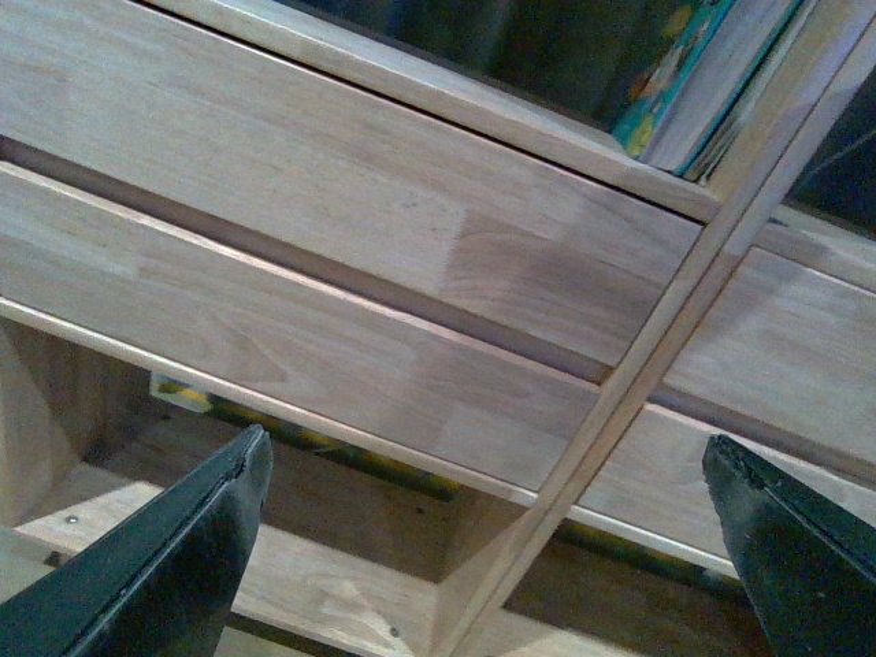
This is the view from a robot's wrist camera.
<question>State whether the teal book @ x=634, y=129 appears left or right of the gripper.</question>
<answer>right</answer>
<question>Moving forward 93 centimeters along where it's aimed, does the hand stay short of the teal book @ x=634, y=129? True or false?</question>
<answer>false</answer>
